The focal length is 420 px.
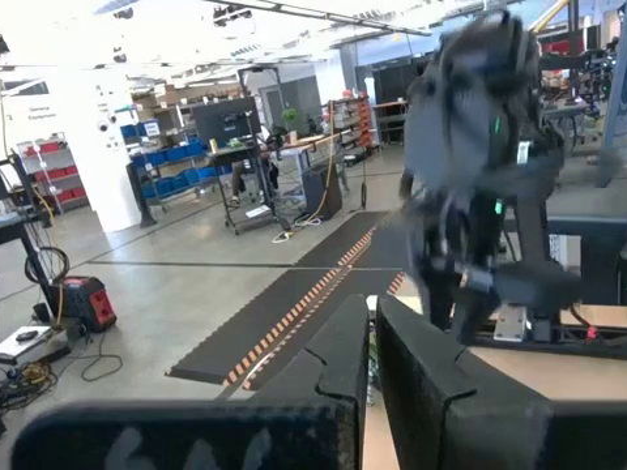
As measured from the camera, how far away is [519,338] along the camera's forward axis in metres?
0.823

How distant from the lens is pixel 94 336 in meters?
3.244

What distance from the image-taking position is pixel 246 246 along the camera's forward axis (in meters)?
4.670

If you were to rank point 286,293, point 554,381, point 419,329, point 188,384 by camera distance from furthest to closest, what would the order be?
point 286,293 > point 188,384 > point 554,381 > point 419,329

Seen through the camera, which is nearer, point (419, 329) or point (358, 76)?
point (419, 329)

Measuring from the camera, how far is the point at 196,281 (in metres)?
3.974

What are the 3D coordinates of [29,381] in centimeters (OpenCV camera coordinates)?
(-185.1, 95.9, 281.3)

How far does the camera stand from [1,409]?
2.579 m

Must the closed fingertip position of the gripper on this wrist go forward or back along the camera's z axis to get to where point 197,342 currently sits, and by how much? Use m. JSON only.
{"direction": "forward", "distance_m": 2.757}

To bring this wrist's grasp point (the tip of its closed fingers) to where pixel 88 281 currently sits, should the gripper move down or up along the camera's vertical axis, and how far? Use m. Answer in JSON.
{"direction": "down", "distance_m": 0.339}

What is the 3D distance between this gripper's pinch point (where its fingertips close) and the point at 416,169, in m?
0.244

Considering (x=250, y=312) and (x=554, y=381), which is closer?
(x=554, y=381)

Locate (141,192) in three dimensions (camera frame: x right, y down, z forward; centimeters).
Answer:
(-236.7, -58.6, 595.4)

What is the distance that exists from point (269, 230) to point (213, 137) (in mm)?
1283

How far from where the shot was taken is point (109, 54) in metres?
5.674

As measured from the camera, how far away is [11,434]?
7.765ft

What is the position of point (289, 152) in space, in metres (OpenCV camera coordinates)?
(-0.285, -0.995, 5.117)

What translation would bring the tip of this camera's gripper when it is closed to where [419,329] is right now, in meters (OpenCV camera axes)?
(0.005, -0.002, -0.027)

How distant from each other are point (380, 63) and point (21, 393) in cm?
572.9

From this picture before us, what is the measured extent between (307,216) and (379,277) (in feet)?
6.681

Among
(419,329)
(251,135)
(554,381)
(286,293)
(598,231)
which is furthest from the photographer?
(251,135)

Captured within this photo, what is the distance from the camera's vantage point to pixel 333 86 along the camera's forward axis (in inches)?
249.68

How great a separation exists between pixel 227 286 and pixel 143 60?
388.3 cm

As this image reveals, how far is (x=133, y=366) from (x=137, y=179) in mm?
3743

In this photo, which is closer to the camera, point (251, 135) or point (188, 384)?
point (188, 384)

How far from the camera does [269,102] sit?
624.3 centimetres

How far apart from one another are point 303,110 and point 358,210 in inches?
82.51
